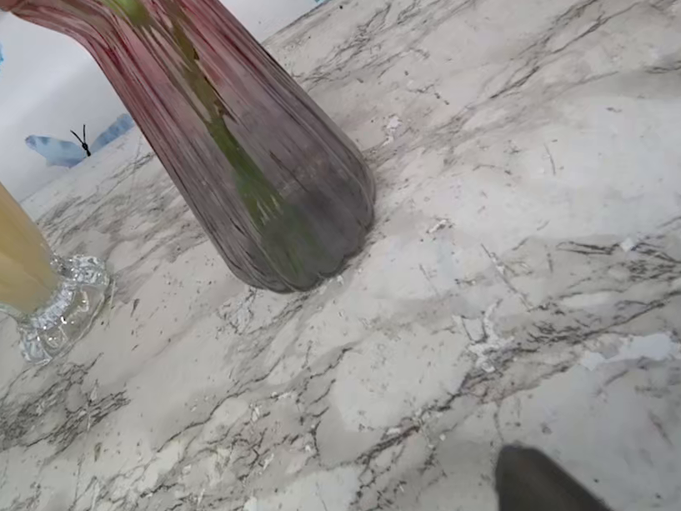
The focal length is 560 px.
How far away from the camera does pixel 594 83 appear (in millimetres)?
321

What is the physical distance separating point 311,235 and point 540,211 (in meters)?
0.108

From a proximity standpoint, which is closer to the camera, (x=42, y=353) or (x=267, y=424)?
(x=267, y=424)

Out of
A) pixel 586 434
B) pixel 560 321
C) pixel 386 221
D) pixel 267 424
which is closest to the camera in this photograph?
pixel 586 434

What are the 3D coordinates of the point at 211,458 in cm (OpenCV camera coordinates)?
(-6.9, 9.7, 29.9)

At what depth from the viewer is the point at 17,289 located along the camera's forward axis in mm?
374

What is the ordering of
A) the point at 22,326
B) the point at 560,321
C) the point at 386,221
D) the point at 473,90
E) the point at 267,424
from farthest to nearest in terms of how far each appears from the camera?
the point at 22,326, the point at 473,90, the point at 386,221, the point at 267,424, the point at 560,321

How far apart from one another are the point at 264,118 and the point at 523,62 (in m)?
0.173

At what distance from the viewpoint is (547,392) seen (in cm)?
24.9

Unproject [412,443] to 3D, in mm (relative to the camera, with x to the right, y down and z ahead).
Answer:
(26, 71, 260)

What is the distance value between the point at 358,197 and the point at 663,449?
0.155 m

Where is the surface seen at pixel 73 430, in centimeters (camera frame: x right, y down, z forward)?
(-17.6, 10.8, 35.7)

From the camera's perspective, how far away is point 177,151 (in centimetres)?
26.8

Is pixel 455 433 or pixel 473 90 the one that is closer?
pixel 455 433

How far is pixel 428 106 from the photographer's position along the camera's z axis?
369mm

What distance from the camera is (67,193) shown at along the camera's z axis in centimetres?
57.0

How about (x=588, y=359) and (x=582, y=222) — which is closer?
(x=588, y=359)

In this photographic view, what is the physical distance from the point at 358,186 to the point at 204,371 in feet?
0.444

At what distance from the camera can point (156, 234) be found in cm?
44.0

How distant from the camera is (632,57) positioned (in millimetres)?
319

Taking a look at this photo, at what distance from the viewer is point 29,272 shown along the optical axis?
0.377 meters

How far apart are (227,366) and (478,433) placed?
0.460 ft

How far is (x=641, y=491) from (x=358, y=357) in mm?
116
